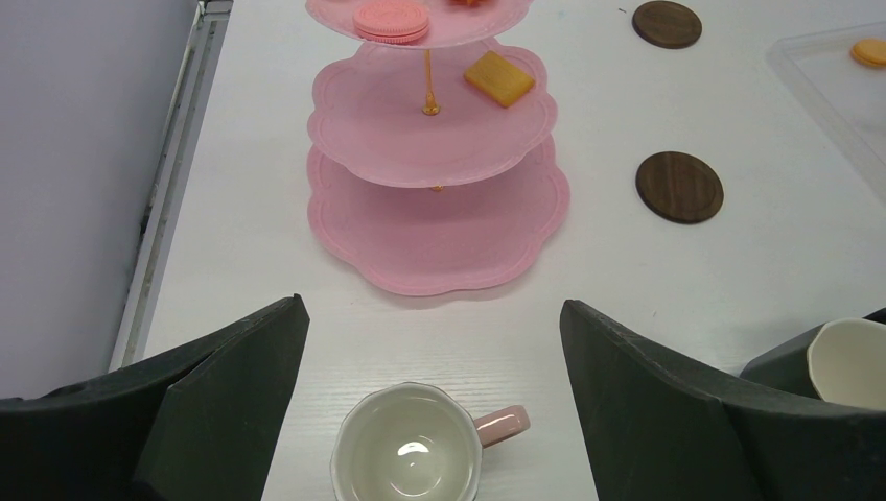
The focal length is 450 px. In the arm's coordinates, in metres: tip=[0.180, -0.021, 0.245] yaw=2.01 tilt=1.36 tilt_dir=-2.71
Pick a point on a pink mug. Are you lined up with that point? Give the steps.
Pink mug: pixel (411, 444)
Where the gripper would land, going straight down: (441, 384)
Gap right in the image ≈ -0.023 m
Gap up in the image ≈ -0.027 m
Image right, in the arm's axes = (cos(yaw), sin(yaw)) = (cos(2.01), sin(2.01)) = (-0.425, 0.905)
Image up, in the arm's axes = (-sin(yaw), cos(yaw)) = (-0.905, -0.425)
Move = gap right × image right + gap up × image up = -0.023 × (-0.425, 0.905) + (-0.027) × (-0.905, -0.425) = (0.034, -0.009) m
Target = tip + move = (0.180, -0.021) + (0.034, -0.009) = (0.214, -0.030) m
Length of the move = √(0.034² + (-0.009)²) = 0.035 m
Lined up (within 0.02 m)? 0.035 ≥ 0.02, so no
